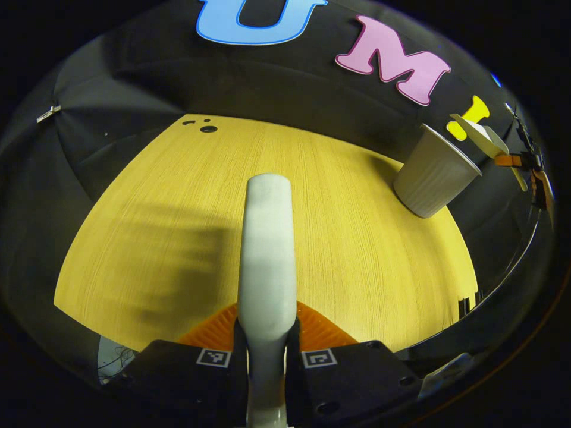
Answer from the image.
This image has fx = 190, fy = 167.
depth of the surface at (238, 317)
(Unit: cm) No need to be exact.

~10 cm

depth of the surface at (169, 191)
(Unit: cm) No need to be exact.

~31 cm

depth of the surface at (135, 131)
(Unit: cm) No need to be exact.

~46 cm

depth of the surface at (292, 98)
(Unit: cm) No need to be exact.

~49 cm

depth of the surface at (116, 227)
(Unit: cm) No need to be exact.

~23 cm

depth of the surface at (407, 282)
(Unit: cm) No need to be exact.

~31 cm

